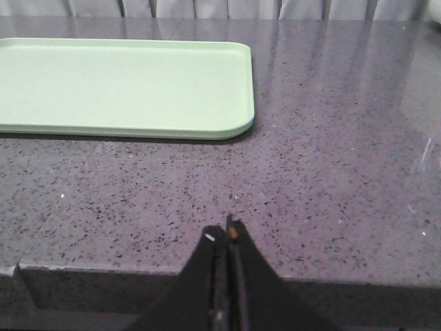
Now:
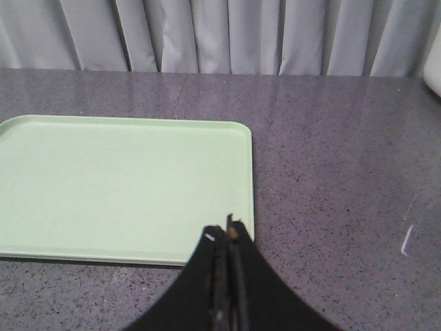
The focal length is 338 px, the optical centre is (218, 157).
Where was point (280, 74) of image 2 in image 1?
[280, 18]
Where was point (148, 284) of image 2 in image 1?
[136, 153]
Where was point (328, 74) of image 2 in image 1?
[329, 19]
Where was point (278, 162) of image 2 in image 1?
[279, 73]
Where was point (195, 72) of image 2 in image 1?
[191, 17]
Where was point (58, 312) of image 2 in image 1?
[31, 172]
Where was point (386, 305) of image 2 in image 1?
[404, 167]
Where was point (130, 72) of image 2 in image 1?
[123, 17]
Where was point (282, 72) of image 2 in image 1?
[282, 16]
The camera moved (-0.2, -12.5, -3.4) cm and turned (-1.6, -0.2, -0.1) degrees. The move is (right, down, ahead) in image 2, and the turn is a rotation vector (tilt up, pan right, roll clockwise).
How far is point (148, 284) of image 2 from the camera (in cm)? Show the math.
Same point in image 1: (136, 153)
Lens distortion: small
Without the rotation = (136, 153) rotated by (1.6, 0.2, 0.1) degrees = (137, 143)
Disparity in y = 143 - 284 = -141 px
Pixels from centre = 143 - 157 = -14 px
Depth = (focal length * move down - pixels from centre * move ahead) / disparity = (338 * (-12.5) - (-14) * (-3.4)) / (-141) = (-4225 - 47.6) / (-141) = -4272.6 / (-141) = 30.3 cm
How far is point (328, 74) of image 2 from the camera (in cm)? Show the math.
Same point in image 1: (329, 19)
Lens distortion: small
Without the rotation = (329, 19) rotated by (1.6, 0.2, 0.1) degrees = (332, 8)
Disparity in y = 8 - 74 = -66 px
Pixels from centre = 8 - 157 = -149 px
Depth = (focal length * move down - pixels from centre * move ahead) / disparity = (338 * (-12.5) - (-149) * (-3.4)) / (-66) = (-4225 - 506.6) / (-66) = -4731.6 / (-66) = 71.7 cm
